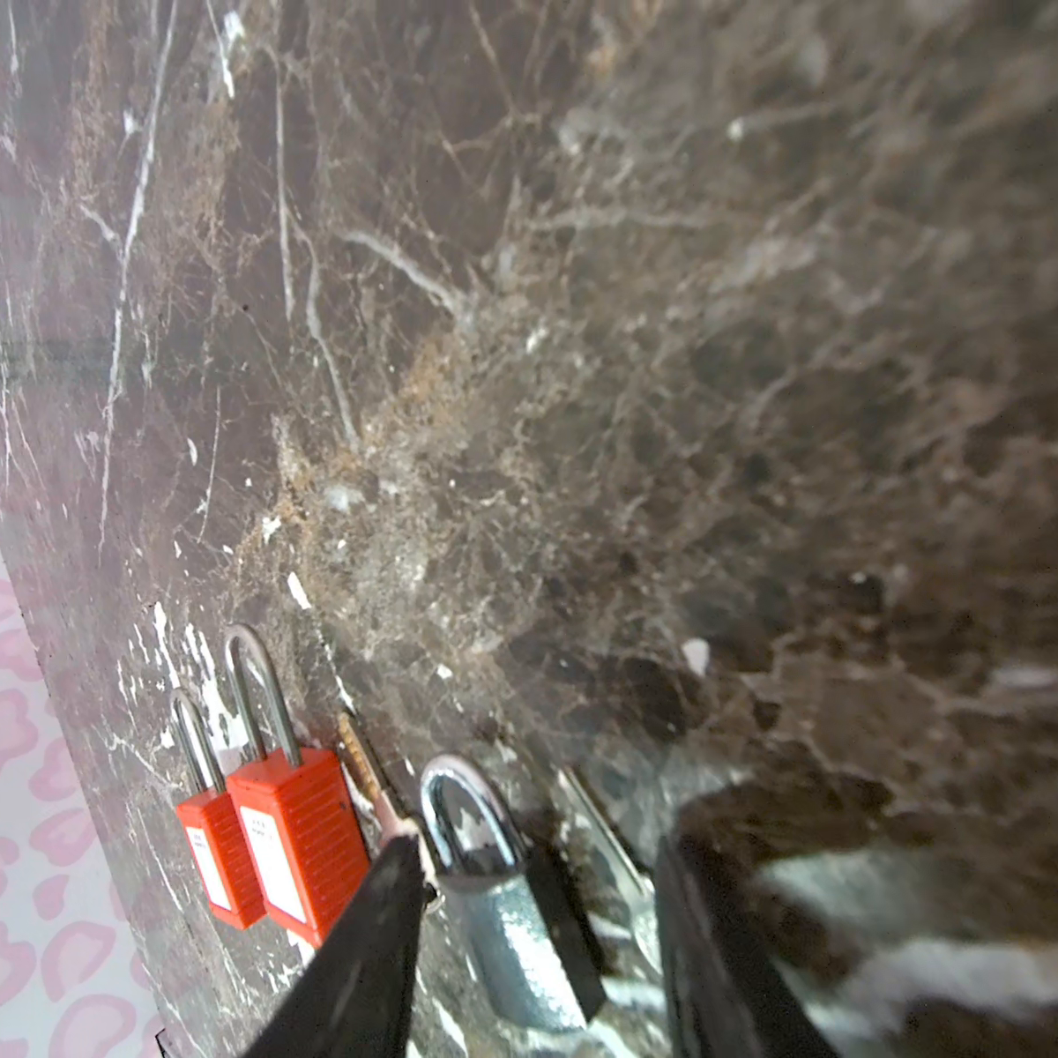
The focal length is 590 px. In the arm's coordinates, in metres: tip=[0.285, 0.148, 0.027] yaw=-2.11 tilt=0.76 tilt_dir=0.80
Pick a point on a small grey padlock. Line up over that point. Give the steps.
Small grey padlock: at (508, 924)
Going straight down, the gripper lands at: (594, 806)
Offset right in the picture ≈ -0.011 m
Offset up in the picture ≈ -0.025 m
Picture right, in the arm's axes = (cos(yaw), sin(yaw)) = (cos(-2.11), sin(-2.11)) = (-0.513, -0.858)
Picture up, in the arm's axes = (-sin(yaw), cos(yaw)) = (0.858, -0.513)
Move = offset right · picture right + offset up · picture up = -0.011 · (-0.513, -0.858) + (-0.025) · (0.858, -0.513) = (-0.016, 0.022) m
Target = tip + move = (0.285, 0.148) + (-0.016, 0.022) = (0.269, 0.170) m
Length of the move = √((-0.016)² + 0.022²) = 0.027 m
Lined up before moving (within 0.02 m)? 0.027 ≥ 0.02, so no
